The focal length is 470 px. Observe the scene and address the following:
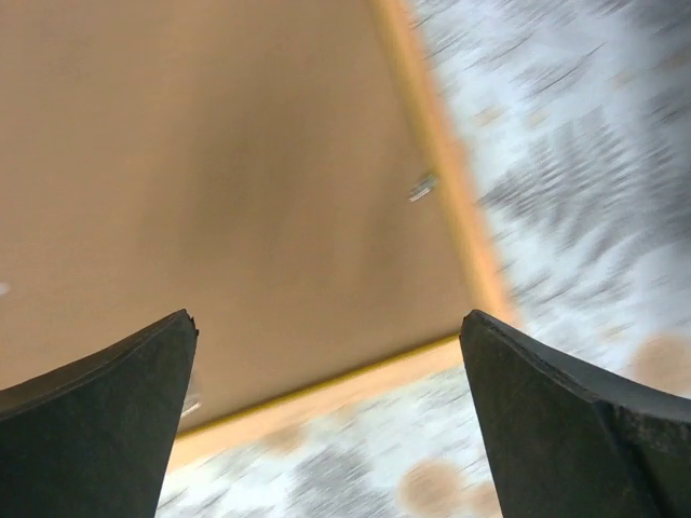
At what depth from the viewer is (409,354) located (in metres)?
0.30

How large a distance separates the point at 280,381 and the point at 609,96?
0.900ft

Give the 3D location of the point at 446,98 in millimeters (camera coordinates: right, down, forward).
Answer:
(62, -99, 291)

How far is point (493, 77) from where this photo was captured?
0.29 meters

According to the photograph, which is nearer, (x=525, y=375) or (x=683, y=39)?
(x=525, y=375)

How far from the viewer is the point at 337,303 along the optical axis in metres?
0.29

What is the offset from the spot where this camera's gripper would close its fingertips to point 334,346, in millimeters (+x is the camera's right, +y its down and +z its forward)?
(-1, 36, 146)

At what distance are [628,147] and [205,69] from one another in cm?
26.9

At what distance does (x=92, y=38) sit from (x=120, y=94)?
0.04m

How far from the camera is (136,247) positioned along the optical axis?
0.934 ft

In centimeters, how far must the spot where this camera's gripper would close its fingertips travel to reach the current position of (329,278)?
14.4

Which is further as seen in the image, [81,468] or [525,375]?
[525,375]

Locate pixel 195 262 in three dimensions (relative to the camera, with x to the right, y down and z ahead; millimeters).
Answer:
(-93, 2, 287)

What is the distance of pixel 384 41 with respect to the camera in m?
0.29

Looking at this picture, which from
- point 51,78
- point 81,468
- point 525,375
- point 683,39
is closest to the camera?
point 81,468

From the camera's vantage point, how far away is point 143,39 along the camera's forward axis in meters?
0.28

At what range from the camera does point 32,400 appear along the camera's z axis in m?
0.08

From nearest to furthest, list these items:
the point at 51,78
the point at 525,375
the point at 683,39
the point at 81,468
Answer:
the point at 81,468, the point at 525,375, the point at 51,78, the point at 683,39

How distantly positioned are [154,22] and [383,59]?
0.462ft

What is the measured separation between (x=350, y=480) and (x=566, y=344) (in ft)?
0.54

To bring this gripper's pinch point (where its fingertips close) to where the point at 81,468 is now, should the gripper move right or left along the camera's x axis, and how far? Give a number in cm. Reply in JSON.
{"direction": "left", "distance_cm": 4.1}

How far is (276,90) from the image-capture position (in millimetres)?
285

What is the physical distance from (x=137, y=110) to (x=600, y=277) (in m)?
0.31

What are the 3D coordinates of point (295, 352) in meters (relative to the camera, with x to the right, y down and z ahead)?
(-0.032, 0.059, 0.294)

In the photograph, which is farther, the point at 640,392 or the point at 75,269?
the point at 75,269

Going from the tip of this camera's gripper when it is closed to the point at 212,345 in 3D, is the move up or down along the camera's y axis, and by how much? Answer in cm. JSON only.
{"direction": "down", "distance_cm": 3.5}

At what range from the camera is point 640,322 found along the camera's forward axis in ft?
1.00
